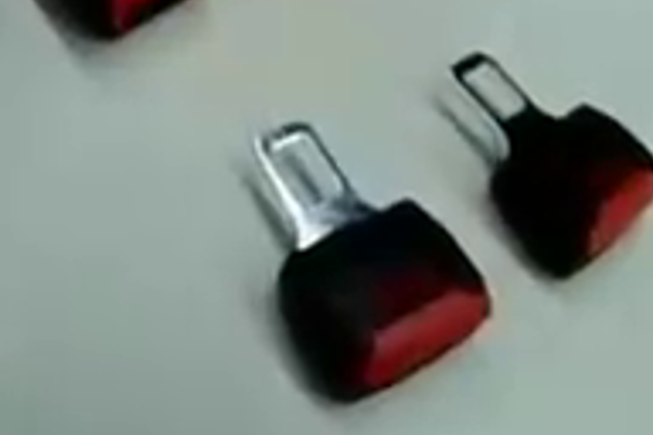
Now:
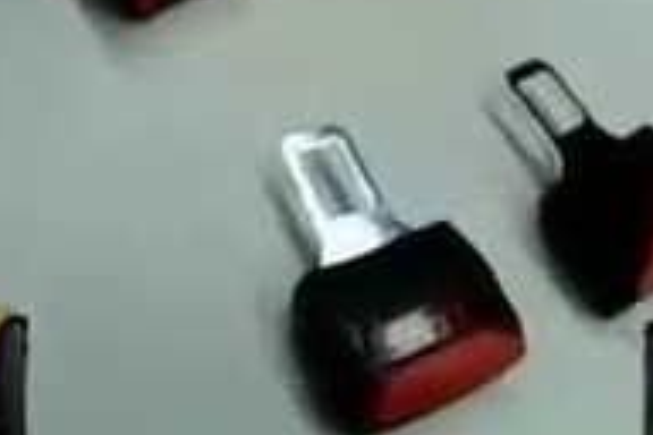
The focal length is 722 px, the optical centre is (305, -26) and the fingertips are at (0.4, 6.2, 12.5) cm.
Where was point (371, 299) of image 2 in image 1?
[351, 276]
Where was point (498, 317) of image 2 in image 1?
[466, 285]
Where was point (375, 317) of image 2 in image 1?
[357, 292]
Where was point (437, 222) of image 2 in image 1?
[401, 203]
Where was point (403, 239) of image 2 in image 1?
[371, 220]
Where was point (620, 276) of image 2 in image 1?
[569, 241]
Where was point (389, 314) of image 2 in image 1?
[369, 288]
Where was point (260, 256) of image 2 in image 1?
[242, 246]
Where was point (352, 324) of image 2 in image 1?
[338, 299]
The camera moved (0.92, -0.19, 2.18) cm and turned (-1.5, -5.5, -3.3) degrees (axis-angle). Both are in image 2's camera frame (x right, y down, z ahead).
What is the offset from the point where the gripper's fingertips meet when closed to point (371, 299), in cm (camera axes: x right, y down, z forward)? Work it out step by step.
Same point in image 1: (351, 276)
Lens distortion: too large to triangulate
Depth by eye: about 17.2 cm
Right of the camera: about 1.7 cm
Down from the camera: about 8.4 cm
Offset = (right, down, depth) - fingertips = (1.7, 8.4, 17.2) - (0.4, 6.2, 12.5) = (1.3, 2.2, 4.7) cm
If I closed now, would that point be between the fingertips? no
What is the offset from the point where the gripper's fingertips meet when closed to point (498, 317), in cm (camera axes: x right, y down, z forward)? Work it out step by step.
Same point in image 1: (466, 285)
Lens distortion: too large to triangulate
Depth by eye: about 17.2 cm
Right of the camera: about 5.1 cm
Down from the camera: about 9.1 cm
Offset = (right, down, depth) - fingertips = (5.1, 9.1, 17.2) - (0.4, 6.2, 12.5) = (4.7, 2.9, 4.7) cm
If I closed now, would that point be between the fingertips? no
